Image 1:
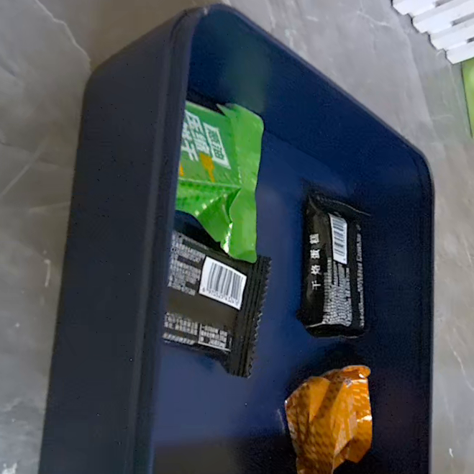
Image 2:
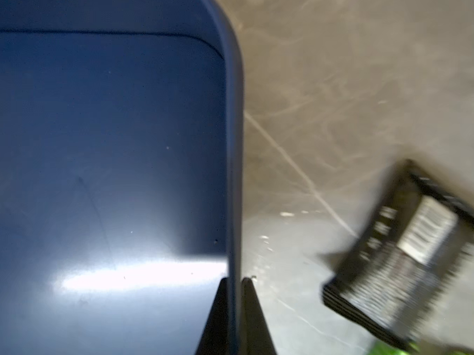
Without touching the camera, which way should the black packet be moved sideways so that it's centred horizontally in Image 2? Left
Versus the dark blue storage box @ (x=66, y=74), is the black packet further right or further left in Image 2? Right
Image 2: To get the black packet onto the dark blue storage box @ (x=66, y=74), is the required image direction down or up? Up
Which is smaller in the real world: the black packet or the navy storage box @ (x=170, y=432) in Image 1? The black packet
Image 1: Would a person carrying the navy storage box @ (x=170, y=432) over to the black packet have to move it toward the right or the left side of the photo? Right
